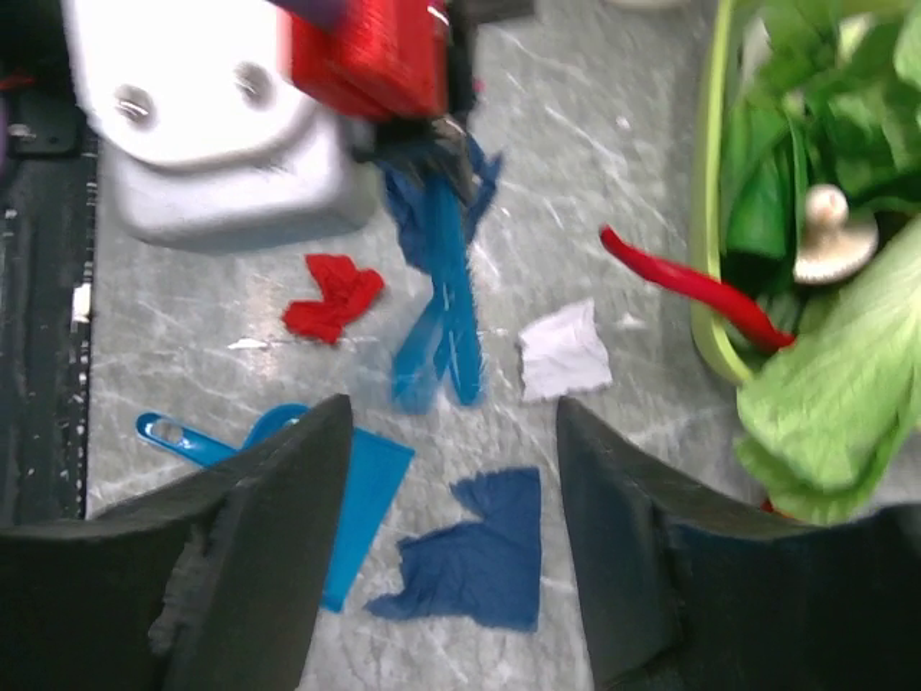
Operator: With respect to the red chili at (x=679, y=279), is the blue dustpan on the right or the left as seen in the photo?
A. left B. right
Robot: A
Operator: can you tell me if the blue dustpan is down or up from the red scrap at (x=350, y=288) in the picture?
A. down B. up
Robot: A
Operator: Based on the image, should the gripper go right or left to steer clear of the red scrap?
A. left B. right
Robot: B
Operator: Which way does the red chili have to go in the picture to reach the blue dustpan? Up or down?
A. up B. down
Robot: B
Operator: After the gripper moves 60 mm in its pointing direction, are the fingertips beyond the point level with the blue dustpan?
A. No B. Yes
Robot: A
